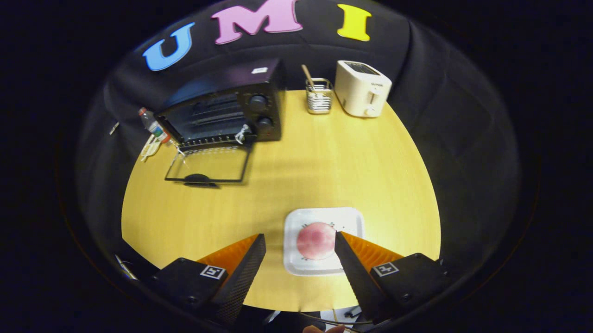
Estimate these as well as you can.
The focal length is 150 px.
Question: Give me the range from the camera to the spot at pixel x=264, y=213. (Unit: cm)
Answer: ~29.6 cm

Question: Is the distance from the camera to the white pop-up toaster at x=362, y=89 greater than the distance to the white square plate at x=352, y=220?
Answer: yes

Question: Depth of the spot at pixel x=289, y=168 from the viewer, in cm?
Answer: ~36.0 cm

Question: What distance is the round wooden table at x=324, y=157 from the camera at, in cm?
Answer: ~37.6 cm

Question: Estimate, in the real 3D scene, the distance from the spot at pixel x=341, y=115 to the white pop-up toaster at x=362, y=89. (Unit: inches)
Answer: ~5.8 in

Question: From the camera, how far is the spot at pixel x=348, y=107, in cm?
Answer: ~44.3 cm

